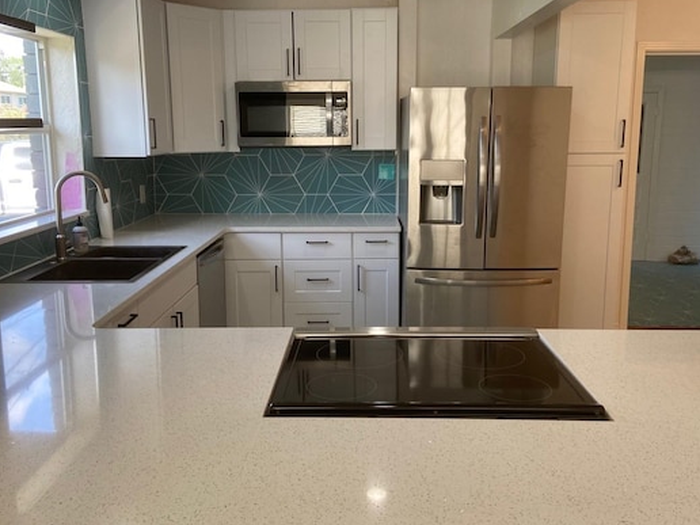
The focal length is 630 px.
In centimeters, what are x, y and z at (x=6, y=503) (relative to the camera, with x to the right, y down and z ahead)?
(-50, 35, 93)

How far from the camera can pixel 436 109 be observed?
3295 millimetres

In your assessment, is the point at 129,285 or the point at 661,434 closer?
the point at 661,434

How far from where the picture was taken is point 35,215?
2.94 metres

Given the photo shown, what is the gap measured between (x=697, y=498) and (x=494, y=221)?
2.52m

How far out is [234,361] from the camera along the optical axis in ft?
4.80

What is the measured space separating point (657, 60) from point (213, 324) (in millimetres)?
5091

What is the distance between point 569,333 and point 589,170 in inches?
87.1

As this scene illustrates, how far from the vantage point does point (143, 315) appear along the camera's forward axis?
92.8 inches

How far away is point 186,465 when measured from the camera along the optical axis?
3.33ft

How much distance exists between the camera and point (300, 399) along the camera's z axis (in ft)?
4.14

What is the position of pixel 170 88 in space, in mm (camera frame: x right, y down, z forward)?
(-1058, -1022, 3690)

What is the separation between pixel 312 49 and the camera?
383 centimetres

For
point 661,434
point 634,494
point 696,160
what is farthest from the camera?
point 696,160

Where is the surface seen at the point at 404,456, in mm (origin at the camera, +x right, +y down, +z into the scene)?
(90, 317, 1044)

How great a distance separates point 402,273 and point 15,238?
6.82 feet

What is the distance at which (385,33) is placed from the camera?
12.6ft

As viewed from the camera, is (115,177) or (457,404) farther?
(115,177)

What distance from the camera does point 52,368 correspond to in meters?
1.44

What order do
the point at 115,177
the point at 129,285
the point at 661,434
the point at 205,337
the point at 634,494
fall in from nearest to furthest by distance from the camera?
the point at 634,494, the point at 661,434, the point at 205,337, the point at 129,285, the point at 115,177

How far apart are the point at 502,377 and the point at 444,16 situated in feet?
10.6

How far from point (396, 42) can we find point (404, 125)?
0.61 meters

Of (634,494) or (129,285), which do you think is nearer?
(634,494)
